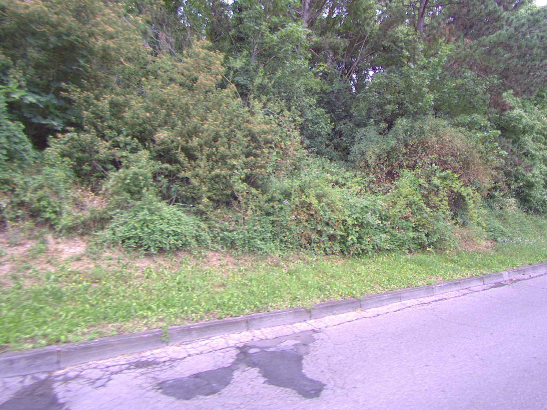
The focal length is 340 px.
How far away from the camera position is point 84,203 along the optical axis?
521 cm

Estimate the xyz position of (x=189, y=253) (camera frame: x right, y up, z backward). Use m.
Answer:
(-1.38, -0.77, -5.46)

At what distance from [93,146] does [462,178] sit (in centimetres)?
956

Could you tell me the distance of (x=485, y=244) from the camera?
10.8m

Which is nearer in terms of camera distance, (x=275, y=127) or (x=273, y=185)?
(x=275, y=127)

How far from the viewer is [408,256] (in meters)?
7.66

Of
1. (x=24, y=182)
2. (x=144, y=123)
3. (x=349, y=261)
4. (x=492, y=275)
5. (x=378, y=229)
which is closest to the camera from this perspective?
(x=24, y=182)

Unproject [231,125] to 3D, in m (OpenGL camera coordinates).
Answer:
(-0.84, 1.51, -6.63)

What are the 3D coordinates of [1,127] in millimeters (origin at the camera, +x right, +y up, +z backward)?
(-4258, 1167, -5072)

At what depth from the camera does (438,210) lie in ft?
28.9

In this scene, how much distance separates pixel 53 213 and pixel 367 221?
246 inches

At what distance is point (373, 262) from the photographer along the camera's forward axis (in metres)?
6.79

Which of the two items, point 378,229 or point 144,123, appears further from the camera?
point 378,229

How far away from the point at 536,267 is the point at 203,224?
8.91m

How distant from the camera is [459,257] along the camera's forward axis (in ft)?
27.7

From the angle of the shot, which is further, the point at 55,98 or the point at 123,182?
the point at 55,98

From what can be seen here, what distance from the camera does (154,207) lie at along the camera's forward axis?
5.45 m

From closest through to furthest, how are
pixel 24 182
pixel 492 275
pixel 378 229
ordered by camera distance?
pixel 24 182, pixel 378 229, pixel 492 275

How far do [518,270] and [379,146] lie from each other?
15.3 feet

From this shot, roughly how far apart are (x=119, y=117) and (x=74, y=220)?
216cm

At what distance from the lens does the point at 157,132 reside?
20.1ft

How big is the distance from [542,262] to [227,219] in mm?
9645

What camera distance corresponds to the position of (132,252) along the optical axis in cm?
497
